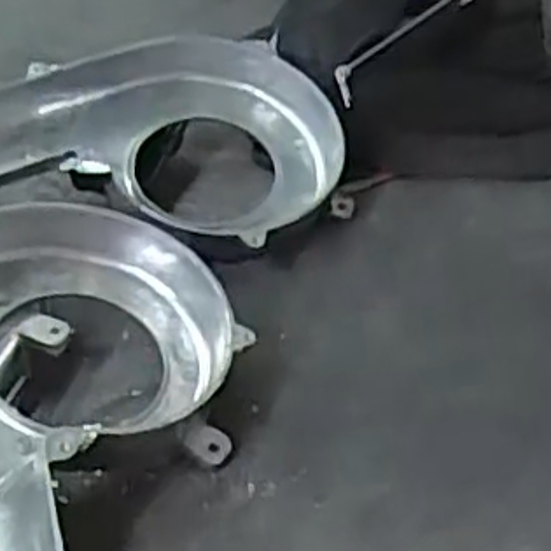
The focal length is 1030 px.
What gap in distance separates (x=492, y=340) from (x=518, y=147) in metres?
0.17

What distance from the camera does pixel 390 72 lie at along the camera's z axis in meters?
0.63

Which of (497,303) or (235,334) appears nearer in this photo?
(235,334)

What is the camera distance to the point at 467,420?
1.503ft

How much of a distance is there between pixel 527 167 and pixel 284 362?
21.6 centimetres

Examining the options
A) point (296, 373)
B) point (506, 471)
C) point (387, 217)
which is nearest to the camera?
point (506, 471)

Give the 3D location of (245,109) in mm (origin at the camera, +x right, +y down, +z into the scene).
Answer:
(-18, -100, 622)

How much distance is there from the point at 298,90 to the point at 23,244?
20.6cm

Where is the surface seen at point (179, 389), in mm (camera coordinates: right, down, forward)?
(-44, 52, 473)

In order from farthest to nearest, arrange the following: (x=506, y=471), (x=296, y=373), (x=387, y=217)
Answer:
1. (x=387, y=217)
2. (x=296, y=373)
3. (x=506, y=471)

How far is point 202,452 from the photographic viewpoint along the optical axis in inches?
17.30

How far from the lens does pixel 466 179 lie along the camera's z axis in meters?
0.59

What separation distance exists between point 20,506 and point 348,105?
32.5cm

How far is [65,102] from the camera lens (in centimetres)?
59.5

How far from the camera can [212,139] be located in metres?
0.64

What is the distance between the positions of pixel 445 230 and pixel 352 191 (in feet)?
0.19

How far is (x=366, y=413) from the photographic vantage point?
0.46 meters

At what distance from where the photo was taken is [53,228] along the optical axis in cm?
49.0

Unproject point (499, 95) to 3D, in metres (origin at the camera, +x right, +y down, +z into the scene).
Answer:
(0.137, -0.110, 0.645)

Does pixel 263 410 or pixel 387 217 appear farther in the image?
pixel 387 217

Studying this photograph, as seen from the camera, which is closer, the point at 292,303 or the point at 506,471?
the point at 506,471

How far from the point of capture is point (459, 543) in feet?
1.33

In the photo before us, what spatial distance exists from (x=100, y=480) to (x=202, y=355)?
0.264 feet
